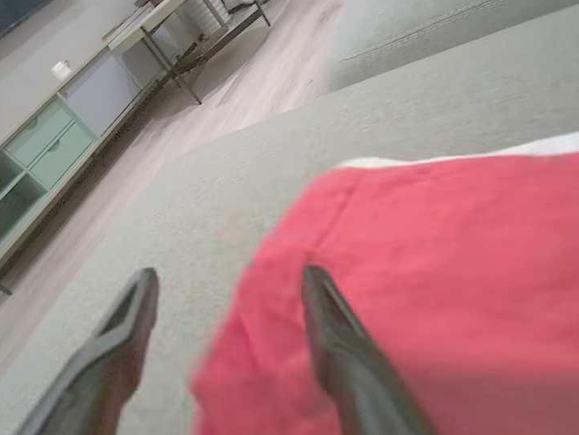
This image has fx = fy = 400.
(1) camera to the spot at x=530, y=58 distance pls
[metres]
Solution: 0.26
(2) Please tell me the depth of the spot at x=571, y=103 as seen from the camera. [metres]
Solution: 0.21
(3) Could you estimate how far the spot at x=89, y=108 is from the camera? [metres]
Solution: 2.17
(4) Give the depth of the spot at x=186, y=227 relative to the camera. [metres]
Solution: 0.35
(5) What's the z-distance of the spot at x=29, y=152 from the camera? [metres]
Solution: 1.86
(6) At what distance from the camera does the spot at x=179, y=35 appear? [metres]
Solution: 3.02
